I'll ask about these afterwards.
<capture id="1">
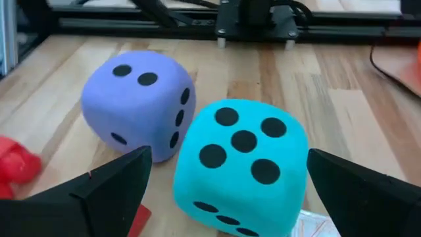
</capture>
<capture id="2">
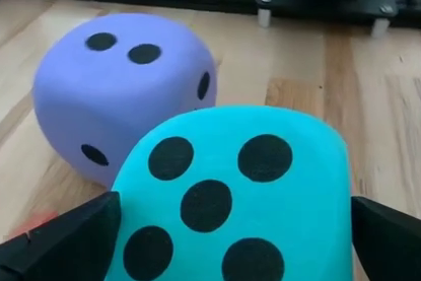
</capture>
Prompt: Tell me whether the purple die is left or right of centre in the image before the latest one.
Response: Left

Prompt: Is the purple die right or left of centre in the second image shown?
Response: Left

